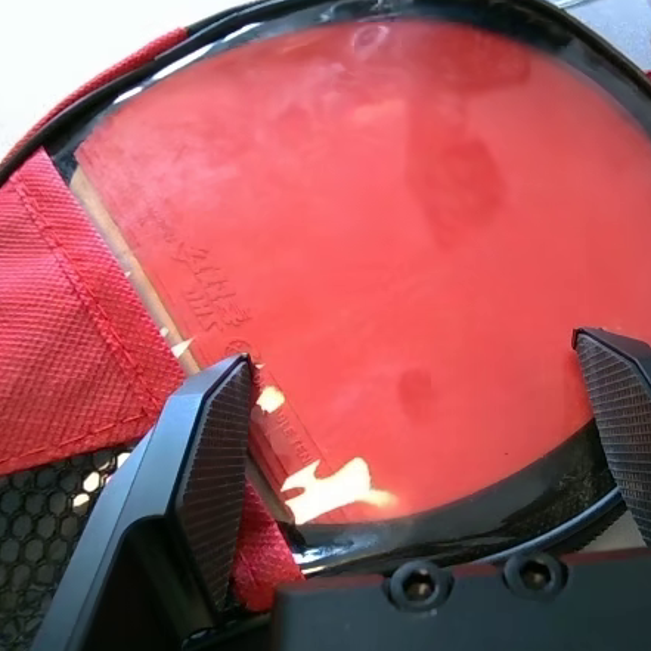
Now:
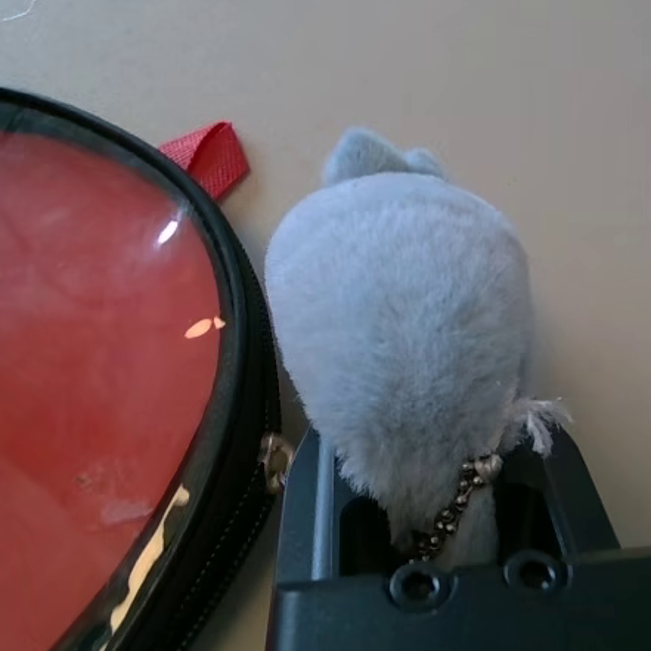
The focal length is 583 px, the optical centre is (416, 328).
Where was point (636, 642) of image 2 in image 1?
on the gripper
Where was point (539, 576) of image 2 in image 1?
on the gripper
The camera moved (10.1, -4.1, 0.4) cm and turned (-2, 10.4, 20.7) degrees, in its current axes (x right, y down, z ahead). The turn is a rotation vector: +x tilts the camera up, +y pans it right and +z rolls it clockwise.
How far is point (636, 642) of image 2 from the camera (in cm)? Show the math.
Match in image 1: it moves with the camera, so can't triangulate
Estimated depth: about 6.0 cm
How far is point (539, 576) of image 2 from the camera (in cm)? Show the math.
Match in image 1: it moves with the camera, so can't triangulate
Estimated depth: about 6.8 cm
